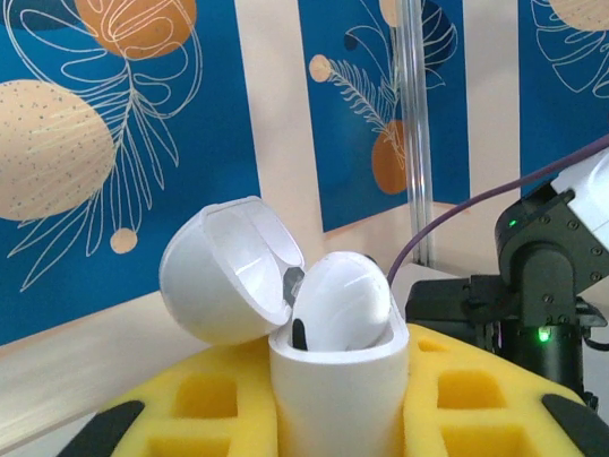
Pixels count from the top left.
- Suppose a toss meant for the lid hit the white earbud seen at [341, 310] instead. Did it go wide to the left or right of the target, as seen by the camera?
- right
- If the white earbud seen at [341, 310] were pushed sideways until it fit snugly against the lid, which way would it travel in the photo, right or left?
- left
